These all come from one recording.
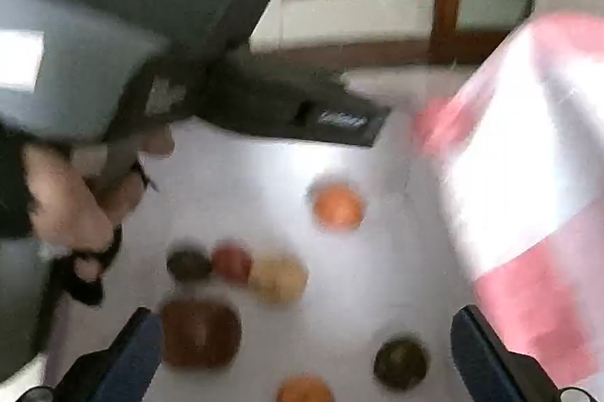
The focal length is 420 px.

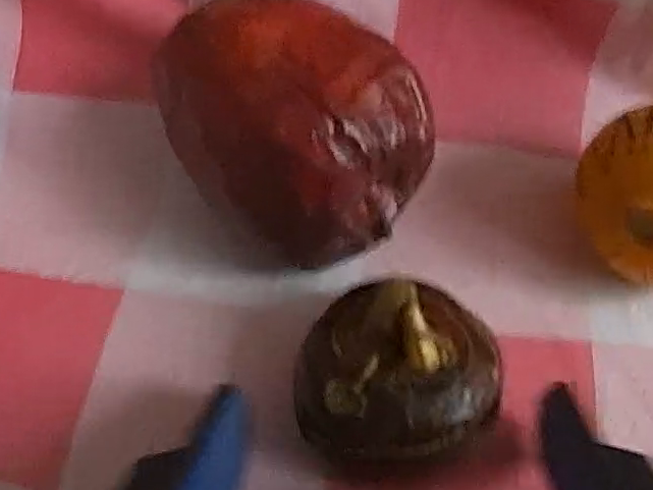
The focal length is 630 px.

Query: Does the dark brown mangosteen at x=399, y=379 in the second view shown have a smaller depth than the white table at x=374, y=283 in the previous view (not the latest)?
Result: yes
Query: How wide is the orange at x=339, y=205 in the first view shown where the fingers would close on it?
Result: 0.052 m
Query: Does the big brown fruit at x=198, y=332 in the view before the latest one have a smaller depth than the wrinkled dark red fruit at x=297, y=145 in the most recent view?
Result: no
